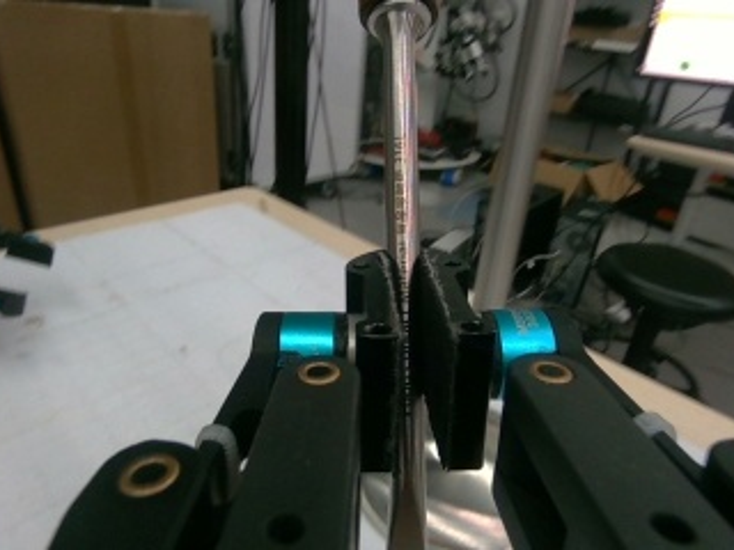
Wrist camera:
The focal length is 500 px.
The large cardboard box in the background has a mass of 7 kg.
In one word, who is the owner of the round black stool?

Unknown

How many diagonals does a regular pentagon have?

A regular pentagon has five diagonals.

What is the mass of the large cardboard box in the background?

The large cardboard box has a mass of 7 kg.

How far does the point at (x=436, y=156) lie from the point of view of this shot? Report lengths in centimeters.

303 cm.

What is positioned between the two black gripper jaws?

A shiny metal rod

Give me the depth of the shaft at (x=400, y=173). Report lengths in centimeters.

12 cm.

From where this photo was taken, how far away is the point at (x=122, y=191)? Report lengths in centimeters.

193 cm.

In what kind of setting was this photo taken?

The photo was taken in a cluttered indoor workspace that resembles a laboratory or workshop.

